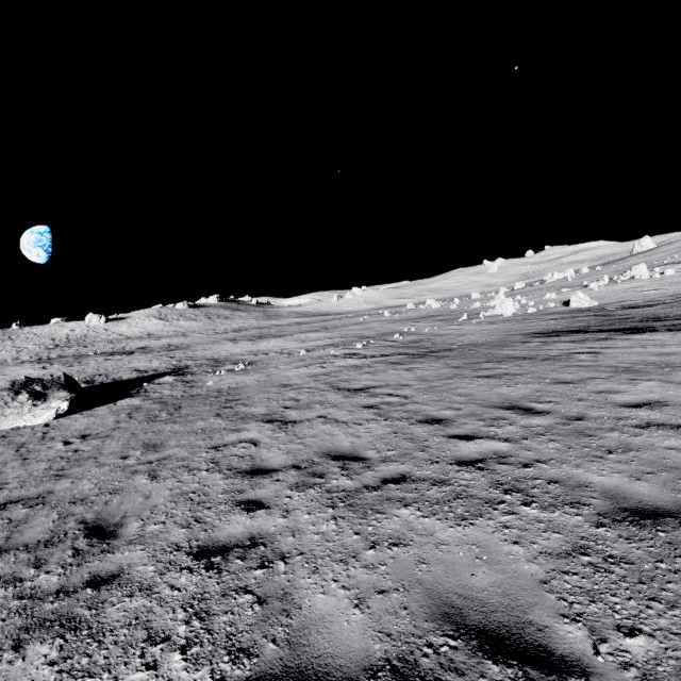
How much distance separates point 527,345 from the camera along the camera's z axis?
49.1 ft

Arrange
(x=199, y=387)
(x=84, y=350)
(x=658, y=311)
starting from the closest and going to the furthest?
(x=199, y=387) → (x=658, y=311) → (x=84, y=350)

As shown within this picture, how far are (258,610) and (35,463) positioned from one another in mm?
9812

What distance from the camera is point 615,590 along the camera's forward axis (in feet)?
10.1

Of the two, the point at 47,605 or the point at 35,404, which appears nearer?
the point at 47,605

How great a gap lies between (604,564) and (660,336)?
44.9 ft

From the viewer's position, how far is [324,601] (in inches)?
135

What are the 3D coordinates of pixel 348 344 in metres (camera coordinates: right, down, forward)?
(0.58, 0.27, 24.80)

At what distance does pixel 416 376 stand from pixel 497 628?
31.6ft

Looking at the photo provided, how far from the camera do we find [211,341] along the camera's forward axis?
43.6m

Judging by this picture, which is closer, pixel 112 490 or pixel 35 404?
pixel 112 490

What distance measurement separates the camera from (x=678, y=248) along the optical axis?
4659 cm

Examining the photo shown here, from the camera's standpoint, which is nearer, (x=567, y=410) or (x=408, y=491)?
(x=408, y=491)

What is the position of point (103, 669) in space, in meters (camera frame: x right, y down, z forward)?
(-2.14, 2.98, 3.08)

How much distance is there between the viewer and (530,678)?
99.0 inches

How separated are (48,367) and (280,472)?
133 feet

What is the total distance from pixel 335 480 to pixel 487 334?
16.6 meters

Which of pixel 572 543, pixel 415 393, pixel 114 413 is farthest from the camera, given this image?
pixel 114 413

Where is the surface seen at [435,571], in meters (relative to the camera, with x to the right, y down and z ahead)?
(1.00, 2.44, 3.59)

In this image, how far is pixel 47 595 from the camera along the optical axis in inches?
163

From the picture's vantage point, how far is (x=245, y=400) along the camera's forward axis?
42.1 ft

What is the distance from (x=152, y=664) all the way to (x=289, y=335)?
3524 centimetres

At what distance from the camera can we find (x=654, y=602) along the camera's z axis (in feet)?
9.59
